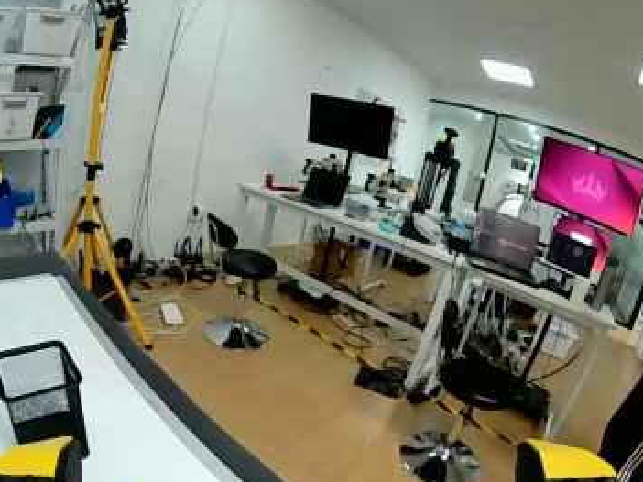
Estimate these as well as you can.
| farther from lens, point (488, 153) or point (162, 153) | Point (488, 153). |
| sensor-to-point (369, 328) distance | 2.56 meters. |
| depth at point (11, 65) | 1.28 meters. |
